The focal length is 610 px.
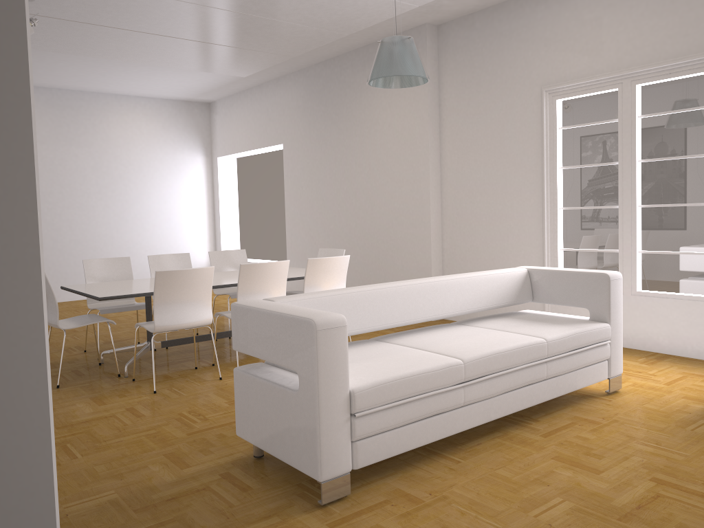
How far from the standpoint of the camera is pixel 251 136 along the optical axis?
1045 centimetres

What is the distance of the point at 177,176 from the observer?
37.0 feet

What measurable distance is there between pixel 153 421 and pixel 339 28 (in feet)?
15.0

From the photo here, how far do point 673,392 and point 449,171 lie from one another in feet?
12.1

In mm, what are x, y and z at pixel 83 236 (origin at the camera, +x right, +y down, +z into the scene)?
(-4524, -254, 10272)

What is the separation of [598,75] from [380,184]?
305cm

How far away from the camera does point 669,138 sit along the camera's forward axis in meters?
5.26

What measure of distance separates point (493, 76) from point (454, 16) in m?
0.89

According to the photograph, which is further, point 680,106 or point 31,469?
point 680,106

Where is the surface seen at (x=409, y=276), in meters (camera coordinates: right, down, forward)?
(0.71, 0.32, 7.57)

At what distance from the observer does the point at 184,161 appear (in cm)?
1134

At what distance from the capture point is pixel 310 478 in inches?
119

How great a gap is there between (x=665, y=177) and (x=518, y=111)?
66.2 inches

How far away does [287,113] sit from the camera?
9.51 metres

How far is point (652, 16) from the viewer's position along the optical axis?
5.26m

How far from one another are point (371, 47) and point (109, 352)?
4902 millimetres

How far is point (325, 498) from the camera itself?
2706 mm

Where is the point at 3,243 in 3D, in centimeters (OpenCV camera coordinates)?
(-11, 0, 19)

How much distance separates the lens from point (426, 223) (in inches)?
287

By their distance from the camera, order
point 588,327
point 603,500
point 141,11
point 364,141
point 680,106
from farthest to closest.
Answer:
point 364,141 → point 141,11 → point 680,106 → point 588,327 → point 603,500

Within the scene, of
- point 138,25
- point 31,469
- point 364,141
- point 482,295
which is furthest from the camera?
point 364,141

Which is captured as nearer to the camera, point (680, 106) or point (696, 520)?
point (696, 520)

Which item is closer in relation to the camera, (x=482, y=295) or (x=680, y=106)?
(x=482, y=295)
